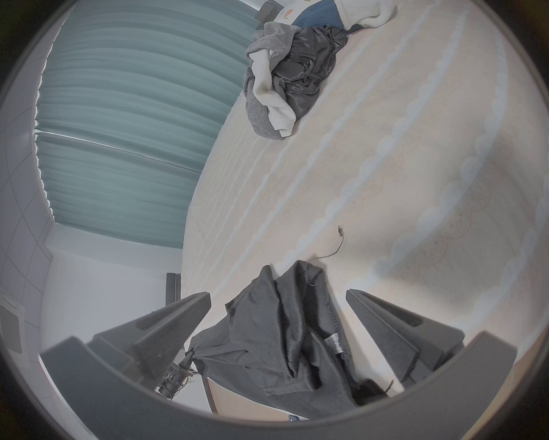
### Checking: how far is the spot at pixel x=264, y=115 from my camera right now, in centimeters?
23.6 centimeters

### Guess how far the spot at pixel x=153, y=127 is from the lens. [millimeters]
1031 millimeters

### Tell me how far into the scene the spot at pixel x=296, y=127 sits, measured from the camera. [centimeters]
23.7 centimeters

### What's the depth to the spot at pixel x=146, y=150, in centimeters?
115.6 centimeters

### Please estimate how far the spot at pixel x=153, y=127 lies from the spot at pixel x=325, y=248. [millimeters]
1766 millimeters

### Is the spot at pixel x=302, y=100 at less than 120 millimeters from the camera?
No

